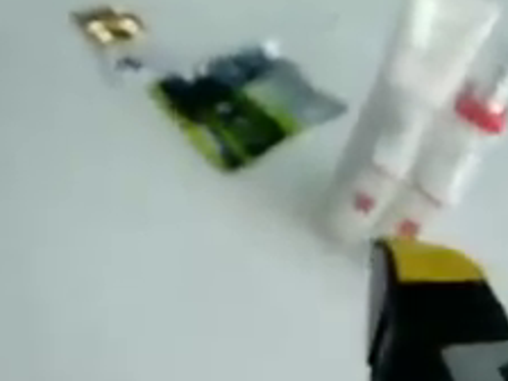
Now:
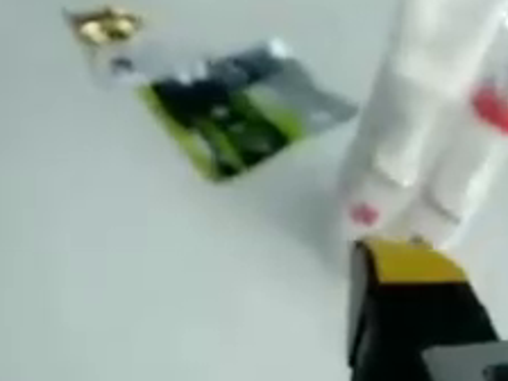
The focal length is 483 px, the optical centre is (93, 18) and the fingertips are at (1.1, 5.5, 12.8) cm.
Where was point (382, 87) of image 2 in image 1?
[378, 94]
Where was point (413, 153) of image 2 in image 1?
[407, 150]
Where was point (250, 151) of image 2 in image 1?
[252, 144]
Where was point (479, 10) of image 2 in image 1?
[466, 30]
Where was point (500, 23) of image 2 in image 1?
[483, 40]
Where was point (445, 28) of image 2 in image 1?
[436, 45]
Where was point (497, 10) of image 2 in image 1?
[482, 29]
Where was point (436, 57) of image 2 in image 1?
[427, 69]
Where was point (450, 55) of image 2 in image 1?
[439, 67]
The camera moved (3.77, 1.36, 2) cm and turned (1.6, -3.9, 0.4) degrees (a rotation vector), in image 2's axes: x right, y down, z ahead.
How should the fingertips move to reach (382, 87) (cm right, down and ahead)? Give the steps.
Same point in image 1: (378, 94)
Lens distortion: too large to triangulate
Depth ≈ 22.7 cm
Right of the camera ≈ 15.7 cm
Down from the camera ≈ 3.8 cm
Offset = (right, down, depth) − fingertips = (15.7, 3.8, 22.7) − (1.1, 5.5, 12.8) = (14.6, -1.7, 9.9) cm
Would closing now pinch that exact spot? no
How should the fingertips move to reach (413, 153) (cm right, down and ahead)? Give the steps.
Same point in image 1: (407, 150)
Lens distortion: too large to triangulate
Depth ≈ 19.0 cm
Right of the camera ≈ 15.5 cm
Down from the camera ≈ 6.5 cm
Offset = (right, down, depth) − fingertips = (15.5, 6.5, 19.0) − (1.1, 5.5, 12.8) = (14.4, 1.0, 6.2) cm
Would closing now pinch that exact spot? no
